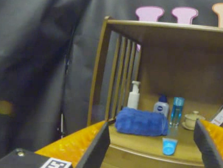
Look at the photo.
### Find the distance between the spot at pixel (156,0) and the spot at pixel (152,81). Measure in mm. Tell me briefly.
Best guess: 480 millimeters.

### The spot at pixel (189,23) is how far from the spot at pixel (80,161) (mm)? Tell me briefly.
Around 793 millimeters.

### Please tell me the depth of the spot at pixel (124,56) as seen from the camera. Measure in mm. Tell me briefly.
616 millimeters, roughly.

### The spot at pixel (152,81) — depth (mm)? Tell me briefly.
742 millimeters, roughly.

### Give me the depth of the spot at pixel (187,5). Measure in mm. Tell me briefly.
681 millimeters.

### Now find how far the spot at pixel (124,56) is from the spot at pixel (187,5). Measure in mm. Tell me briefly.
approx 452 millimeters

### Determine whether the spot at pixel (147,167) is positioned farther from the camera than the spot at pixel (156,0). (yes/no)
No

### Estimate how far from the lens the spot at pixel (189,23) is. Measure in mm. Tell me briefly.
Approximately 682 millimeters.

